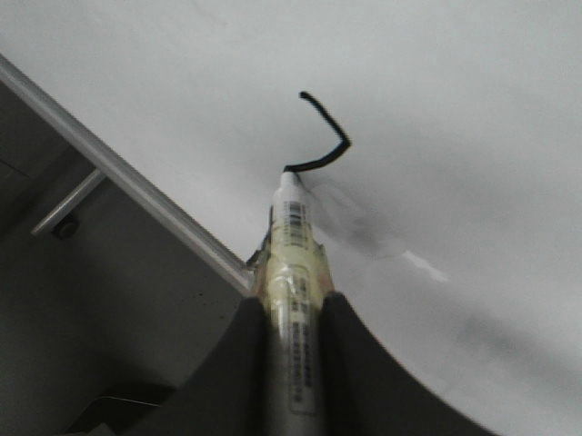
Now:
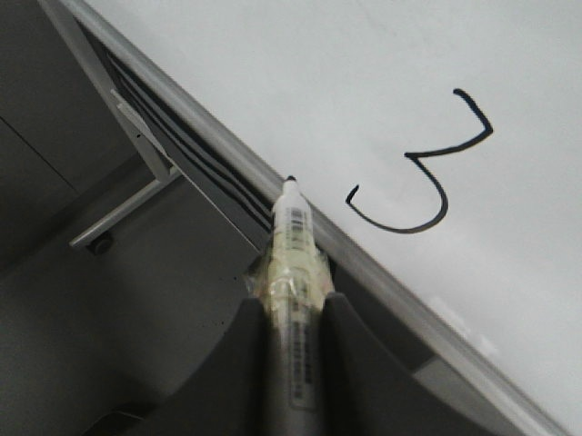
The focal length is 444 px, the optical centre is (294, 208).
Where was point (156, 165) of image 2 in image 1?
hidden
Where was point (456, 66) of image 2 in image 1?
[296, 63]
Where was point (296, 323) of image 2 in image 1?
moved
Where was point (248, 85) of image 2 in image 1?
[96, 85]
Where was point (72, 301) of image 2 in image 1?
[45, 289]
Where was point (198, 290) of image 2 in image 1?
[172, 264]
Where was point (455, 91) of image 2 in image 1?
[301, 94]
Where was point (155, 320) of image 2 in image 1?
[132, 299]
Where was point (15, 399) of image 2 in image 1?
[3, 392]
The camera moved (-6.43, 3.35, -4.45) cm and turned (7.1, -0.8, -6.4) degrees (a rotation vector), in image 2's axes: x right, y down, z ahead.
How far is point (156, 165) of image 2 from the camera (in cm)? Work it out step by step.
Match in image 1: hidden, so can't triangulate
Estimated depth: about 113.6 cm
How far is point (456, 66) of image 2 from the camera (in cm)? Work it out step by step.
Match in image 1: (296, 63)
Lens distortion: small
With the camera's turn undone = (296, 63) rotated by (-7.1, 0.8, 6.4) degrees = (315, 123)
Parallax in x = 315 - 456 = -141 px
Pixels from centre = 315 - 294 = 21 px
Depth = (focal length * move right - pixels from centre * move ahead) / parallax = (444 * (-6.43) - 21 * (-4.45)) / (-141) = (-2854.92 - (-93.45)) / (-141) = -2761.47 / (-141) = 19.6 cm
